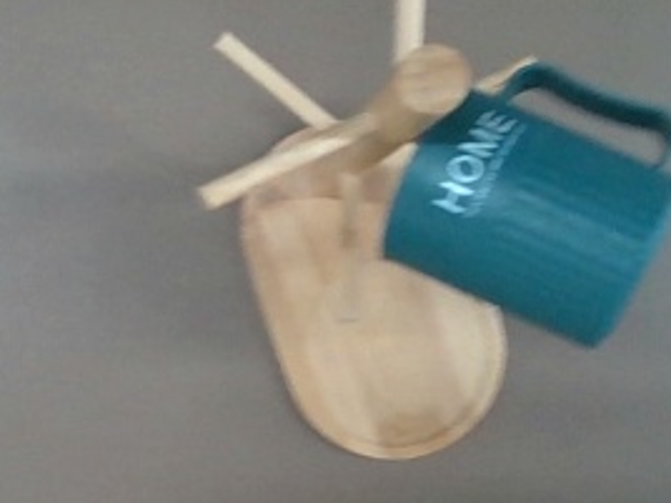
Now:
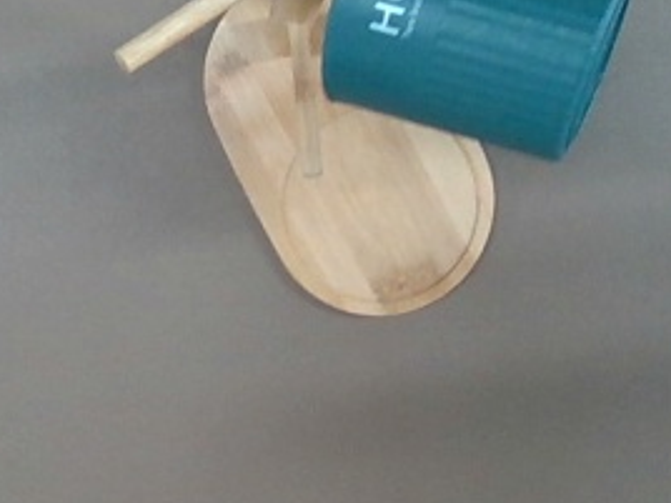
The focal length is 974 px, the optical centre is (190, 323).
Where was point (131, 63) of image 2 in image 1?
[214, 201]
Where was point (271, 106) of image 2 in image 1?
[305, 242]
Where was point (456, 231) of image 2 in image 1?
[464, 388]
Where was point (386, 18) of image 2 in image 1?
[453, 197]
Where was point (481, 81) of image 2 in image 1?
[534, 267]
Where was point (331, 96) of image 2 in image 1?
[387, 256]
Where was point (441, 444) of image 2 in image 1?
out of view
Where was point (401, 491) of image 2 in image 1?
out of view
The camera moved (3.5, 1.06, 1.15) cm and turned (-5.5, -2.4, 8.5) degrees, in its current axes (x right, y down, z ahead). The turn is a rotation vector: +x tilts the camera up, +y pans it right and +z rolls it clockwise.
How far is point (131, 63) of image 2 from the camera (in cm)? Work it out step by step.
Match in image 1: (214, 201)
Lens distortion: small
With the camera's turn undone = (214, 201) rotated by (5.5, 2.4, -8.5) degrees = (230, 99)
Disparity in x = 230 − 131 = 99 px
Pixels from centre = 230 − 190 = 40 px
Depth = (focal length × move right − pixels from centre × move ahead) / disparity = (974 × 3.5 − 40 × 1.15) / 99 = (3409 − 46) / 99 = 3363 / 99 = 34.0 cm
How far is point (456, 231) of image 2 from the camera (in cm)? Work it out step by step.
Match in image 1: (464, 388)
Lens distortion: small
With the camera's turn undone = (464, 388) rotated by (5.5, 2.4, -8.5) degrees = (508, 250)
Disparity in x = 508 − 456 = 52 px
Pixels from centre = 508 − 190 = 318 px
Depth = (focal length × move right − pixels from centre × move ahead) / disparity = (974 × 3.5 − 318 × 1.15) / 52 = (3409 − 365.7) / 52 = 3043.3 / 52 = 58.5 cm
